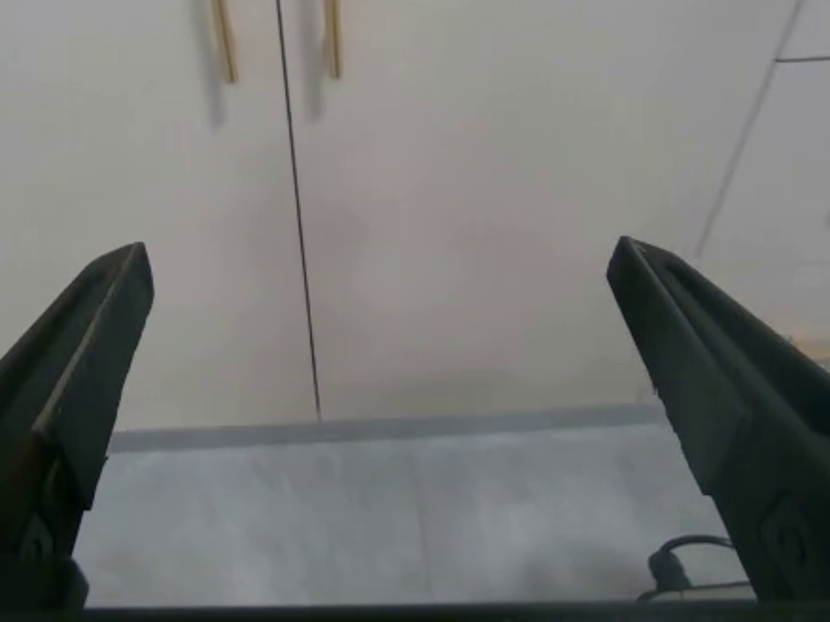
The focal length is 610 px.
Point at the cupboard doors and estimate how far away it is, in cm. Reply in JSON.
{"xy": [494, 112], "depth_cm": 52.5}
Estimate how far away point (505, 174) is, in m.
0.566
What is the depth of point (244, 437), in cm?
86.9
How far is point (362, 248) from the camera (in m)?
0.613
